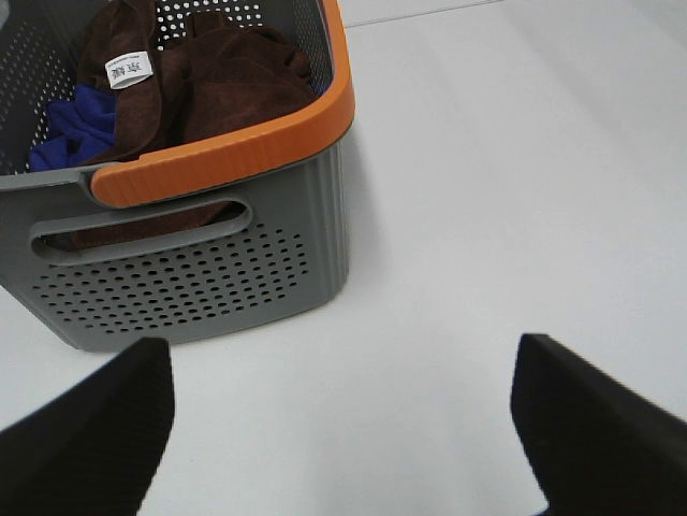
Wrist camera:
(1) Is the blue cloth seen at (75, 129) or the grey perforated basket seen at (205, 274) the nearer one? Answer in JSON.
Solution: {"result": "grey perforated basket"}
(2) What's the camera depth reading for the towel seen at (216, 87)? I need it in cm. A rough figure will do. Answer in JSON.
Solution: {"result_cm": 44}
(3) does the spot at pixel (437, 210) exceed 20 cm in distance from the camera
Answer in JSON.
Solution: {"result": true}
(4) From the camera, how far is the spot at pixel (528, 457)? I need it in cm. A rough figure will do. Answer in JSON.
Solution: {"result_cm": 11}
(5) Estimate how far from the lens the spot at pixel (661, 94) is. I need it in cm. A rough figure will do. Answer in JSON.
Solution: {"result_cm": 57}
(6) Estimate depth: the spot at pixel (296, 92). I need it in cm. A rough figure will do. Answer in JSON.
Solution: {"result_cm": 44}
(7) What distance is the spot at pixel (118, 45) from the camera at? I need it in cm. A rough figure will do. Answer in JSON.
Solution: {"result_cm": 53}
